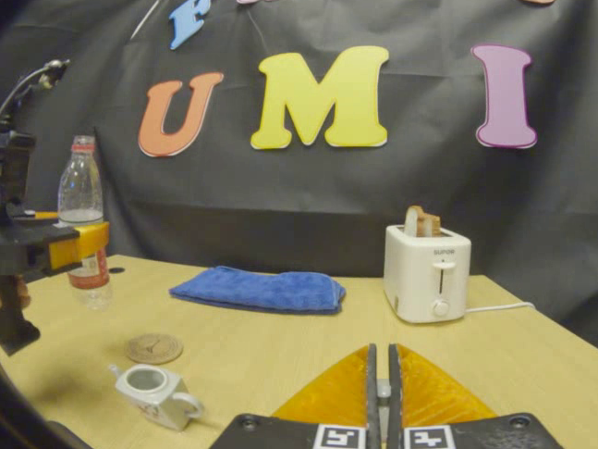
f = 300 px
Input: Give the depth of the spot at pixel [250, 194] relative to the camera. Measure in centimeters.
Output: Approximately 76.4 centimeters.
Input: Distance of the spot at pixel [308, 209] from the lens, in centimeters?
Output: 71.3 centimeters from the camera.
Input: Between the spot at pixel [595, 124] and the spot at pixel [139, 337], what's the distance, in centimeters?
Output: About 104.0 centimeters, straight-line.
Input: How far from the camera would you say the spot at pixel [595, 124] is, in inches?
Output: The spot at pixel [595, 124] sits about 16.4 inches away.
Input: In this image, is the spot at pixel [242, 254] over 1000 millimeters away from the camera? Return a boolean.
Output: False
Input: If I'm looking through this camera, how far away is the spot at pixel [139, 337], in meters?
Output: About 0.396 meters.
